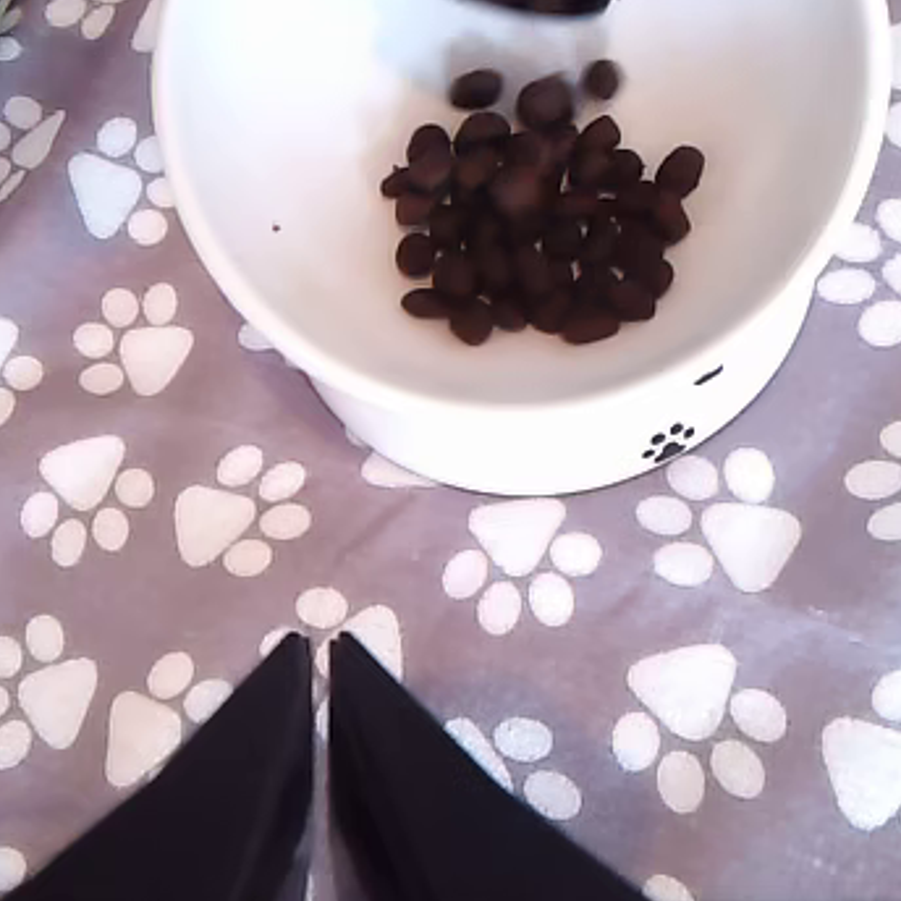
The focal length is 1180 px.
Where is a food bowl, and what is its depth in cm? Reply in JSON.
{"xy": [302, 53], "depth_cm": 24.1}
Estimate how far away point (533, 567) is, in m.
0.255
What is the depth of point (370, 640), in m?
0.258
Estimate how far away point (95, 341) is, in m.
0.303
